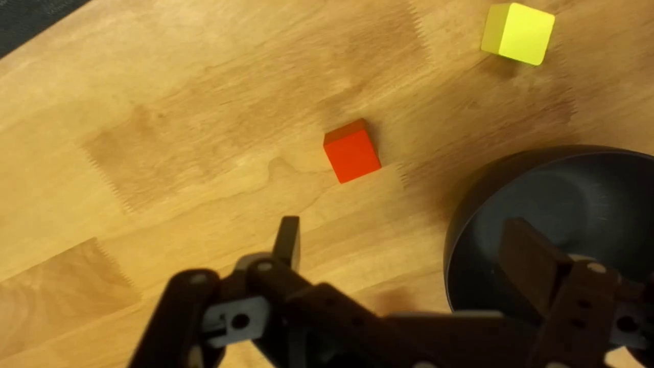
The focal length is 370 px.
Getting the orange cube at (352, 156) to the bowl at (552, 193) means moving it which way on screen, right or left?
right
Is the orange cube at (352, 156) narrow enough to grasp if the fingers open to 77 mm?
Yep
